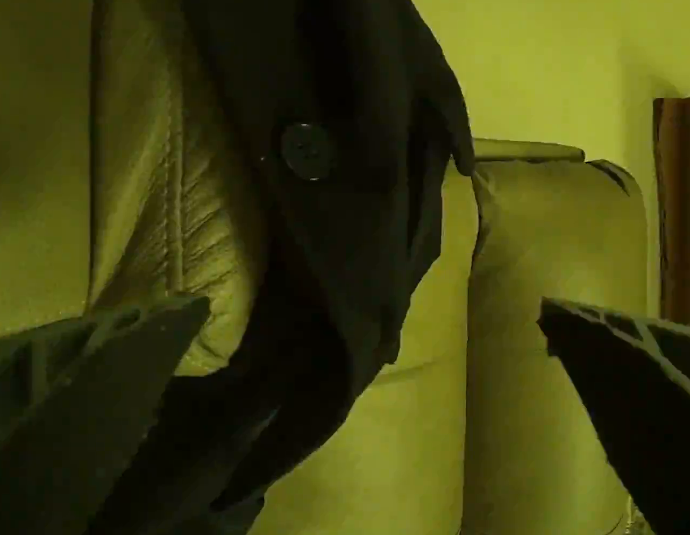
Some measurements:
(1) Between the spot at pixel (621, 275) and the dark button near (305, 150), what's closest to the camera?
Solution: It looks like the dark button near (305, 150) is nearer.
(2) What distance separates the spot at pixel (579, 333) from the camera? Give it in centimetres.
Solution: Somewhere near 10.0 cm.
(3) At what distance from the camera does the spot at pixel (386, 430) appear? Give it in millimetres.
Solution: The spot at pixel (386, 430) sits about 639 mm away.
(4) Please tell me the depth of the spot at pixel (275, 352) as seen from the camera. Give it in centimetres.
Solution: Estimated at 20.6 cm.
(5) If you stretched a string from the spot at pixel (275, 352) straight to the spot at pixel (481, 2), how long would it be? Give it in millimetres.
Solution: Estimated: 1195 mm.
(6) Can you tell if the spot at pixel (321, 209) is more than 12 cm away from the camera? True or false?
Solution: true
